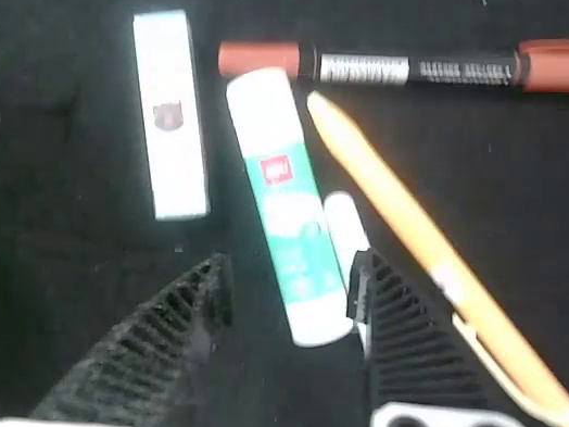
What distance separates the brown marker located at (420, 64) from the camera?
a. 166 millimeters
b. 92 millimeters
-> a
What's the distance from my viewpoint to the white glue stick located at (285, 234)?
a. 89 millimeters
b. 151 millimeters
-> b
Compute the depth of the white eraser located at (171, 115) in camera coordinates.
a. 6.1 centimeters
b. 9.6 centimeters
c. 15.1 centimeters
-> c
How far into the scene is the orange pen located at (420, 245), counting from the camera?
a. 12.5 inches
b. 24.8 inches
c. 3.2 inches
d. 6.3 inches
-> d
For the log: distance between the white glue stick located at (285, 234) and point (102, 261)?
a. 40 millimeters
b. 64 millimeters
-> b
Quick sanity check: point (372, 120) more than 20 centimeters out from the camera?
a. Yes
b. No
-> b
